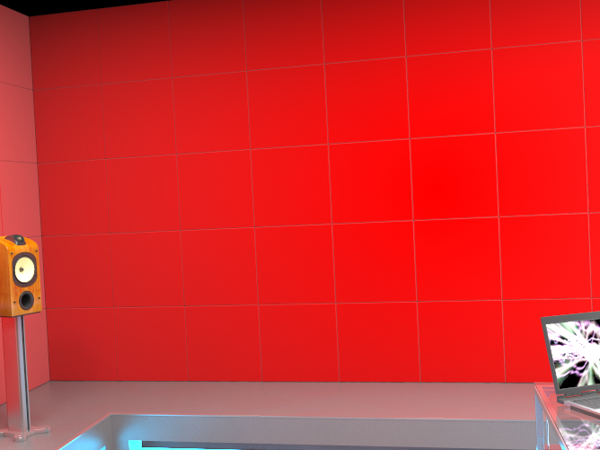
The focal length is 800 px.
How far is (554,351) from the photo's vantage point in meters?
2.77

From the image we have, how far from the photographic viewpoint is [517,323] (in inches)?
191

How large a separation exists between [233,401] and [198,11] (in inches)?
97.1

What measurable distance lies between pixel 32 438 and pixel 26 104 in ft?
7.54

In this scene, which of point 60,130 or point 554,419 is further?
point 60,130

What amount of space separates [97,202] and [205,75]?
1120 mm

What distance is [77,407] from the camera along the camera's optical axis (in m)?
4.64

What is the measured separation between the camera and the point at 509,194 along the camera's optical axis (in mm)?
4840

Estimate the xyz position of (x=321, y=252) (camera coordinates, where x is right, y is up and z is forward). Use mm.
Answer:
(131, -175, 5038)

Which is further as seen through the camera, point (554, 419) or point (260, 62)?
point (260, 62)

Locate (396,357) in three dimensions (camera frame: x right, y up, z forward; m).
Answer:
(0.59, -0.82, 4.99)

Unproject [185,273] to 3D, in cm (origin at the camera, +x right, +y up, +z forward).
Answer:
(-75, -32, 519)

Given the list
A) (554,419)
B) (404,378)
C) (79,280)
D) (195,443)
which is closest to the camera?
(554,419)

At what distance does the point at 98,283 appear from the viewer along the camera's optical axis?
209 inches

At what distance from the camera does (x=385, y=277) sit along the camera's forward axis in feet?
16.3

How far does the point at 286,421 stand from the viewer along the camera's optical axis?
430cm

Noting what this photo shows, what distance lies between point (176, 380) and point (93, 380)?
0.59 m

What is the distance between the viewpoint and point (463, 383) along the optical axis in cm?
492

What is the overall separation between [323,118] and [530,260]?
1.51 meters

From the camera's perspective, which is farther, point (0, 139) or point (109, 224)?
point (109, 224)

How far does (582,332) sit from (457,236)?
2101 mm

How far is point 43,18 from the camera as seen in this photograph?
528cm

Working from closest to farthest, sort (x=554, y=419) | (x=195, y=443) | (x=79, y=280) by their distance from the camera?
1. (x=554, y=419)
2. (x=195, y=443)
3. (x=79, y=280)
